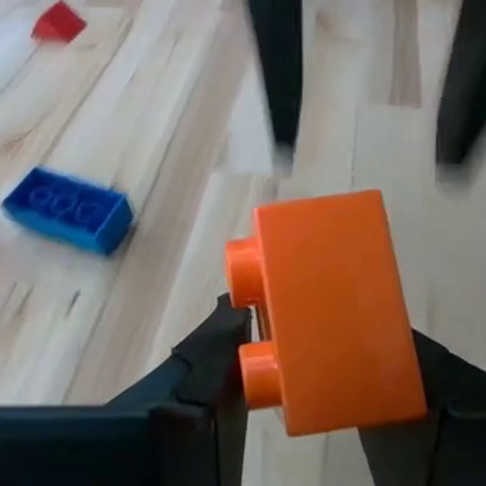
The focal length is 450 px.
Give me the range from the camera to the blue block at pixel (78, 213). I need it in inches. 9.5 inches
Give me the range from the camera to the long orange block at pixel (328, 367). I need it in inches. 2.4 inches
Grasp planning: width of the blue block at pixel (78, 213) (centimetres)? 3.6 centimetres
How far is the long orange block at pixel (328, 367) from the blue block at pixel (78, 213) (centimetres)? 21.1 centimetres
